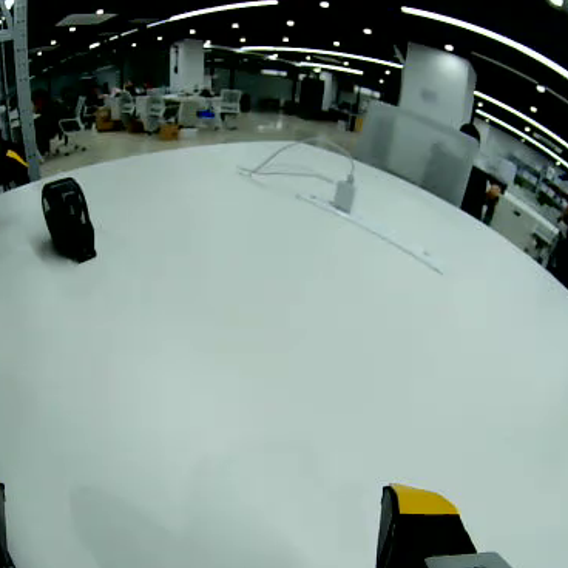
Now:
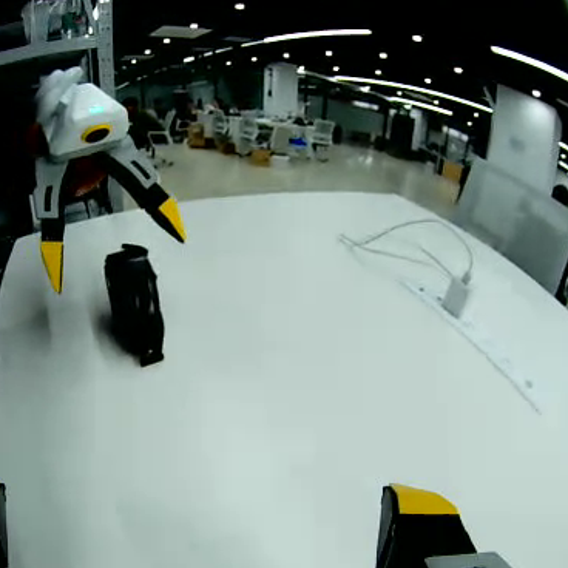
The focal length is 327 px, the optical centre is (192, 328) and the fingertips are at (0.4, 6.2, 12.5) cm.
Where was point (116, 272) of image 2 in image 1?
[52, 197]
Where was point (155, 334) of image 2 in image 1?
[87, 237]
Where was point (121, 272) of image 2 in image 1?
[57, 194]
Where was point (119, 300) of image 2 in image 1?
[56, 216]
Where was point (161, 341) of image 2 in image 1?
[93, 243]
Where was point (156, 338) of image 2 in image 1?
[89, 240]
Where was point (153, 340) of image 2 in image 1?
[86, 241]
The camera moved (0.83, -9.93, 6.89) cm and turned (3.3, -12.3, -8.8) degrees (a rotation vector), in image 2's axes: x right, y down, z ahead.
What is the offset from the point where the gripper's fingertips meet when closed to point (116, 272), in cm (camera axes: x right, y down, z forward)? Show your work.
Match in image 1: (52, 197)
Lens distortion: too large to triangulate
Depth by eye ≈ 30.5 cm
Right of the camera ≈ -7.3 cm
Down from the camera ≈ -5.3 cm
From the fingertips = (right, down, depth) - fingertips = (-7.3, -5.3, 30.5) - (0.4, 6.2, 12.5) = (-7.7, -11.5, 18.0) cm
Between the fingers? no
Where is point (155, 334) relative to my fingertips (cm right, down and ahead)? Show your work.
Match in image 1: (87, 237)
Lens distortion: too large to triangulate
Depth by eye ≈ 30.7 cm
Right of the camera = (x - centre x) * depth / focal length = (155 - 192) * 30.7 / 327 = -3.5 cm
Down from the camera = (y - centre y) * depth / focal length = (334 - 328) * 30.7 / 327 = 0.6 cm
From the fingertips = (right, down, depth) - fingertips = (-3.5, 0.6, 30.7) - (0.4, 6.2, 12.5) = (-3.9, -5.6, 18.2) cm
Between the fingers? no
